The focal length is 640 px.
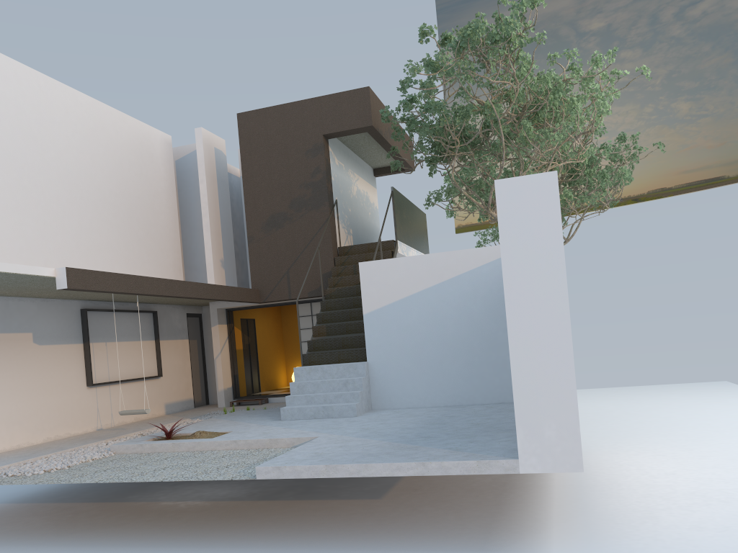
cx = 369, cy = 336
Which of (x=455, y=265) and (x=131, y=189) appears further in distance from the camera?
(x=131, y=189)

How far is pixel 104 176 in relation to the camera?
11344 millimetres

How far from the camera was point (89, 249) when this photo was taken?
426 inches

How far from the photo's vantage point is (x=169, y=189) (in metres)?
13.3

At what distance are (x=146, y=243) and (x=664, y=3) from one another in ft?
57.8

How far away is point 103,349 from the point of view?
10.9 m

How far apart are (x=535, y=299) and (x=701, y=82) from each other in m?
18.2

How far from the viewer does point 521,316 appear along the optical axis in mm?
5057

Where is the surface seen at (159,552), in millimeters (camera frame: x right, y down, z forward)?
(-1952, 2016, 5932)

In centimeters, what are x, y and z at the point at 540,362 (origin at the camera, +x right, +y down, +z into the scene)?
(135, 20, 502)

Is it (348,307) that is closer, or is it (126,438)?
(126,438)

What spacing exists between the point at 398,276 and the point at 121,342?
17.5 feet

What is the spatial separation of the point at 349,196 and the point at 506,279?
346 inches

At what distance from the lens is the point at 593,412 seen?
12666 mm

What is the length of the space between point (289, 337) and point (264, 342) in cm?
109

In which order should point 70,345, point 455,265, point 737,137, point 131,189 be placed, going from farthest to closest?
point 737,137 > point 131,189 > point 70,345 > point 455,265

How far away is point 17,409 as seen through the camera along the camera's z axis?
29.9ft

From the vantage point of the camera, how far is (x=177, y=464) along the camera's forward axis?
22.6ft

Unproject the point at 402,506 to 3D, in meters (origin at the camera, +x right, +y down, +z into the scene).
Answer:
(0.36, 1.82, 6.82)

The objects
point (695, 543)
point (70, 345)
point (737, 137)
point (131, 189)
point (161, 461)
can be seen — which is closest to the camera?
point (695, 543)

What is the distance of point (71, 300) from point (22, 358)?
4.58ft

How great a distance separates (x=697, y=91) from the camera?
19307mm

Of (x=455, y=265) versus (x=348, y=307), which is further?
(x=348, y=307)
